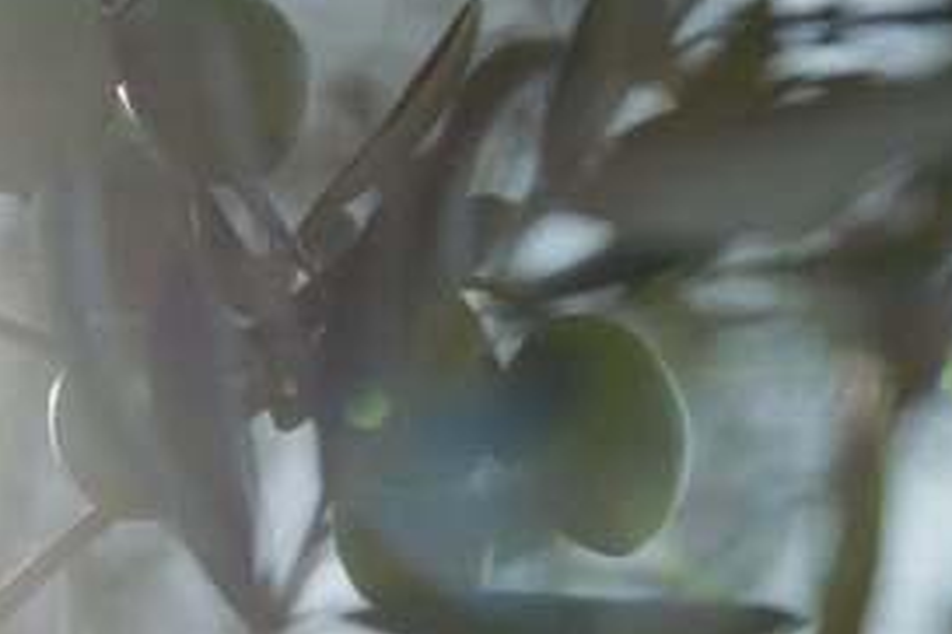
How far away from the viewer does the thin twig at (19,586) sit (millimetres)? 301
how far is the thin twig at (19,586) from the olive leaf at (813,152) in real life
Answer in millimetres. 74
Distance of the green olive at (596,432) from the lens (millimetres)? 318
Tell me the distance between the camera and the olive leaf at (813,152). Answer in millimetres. 285
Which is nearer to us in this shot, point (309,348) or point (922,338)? point (309,348)
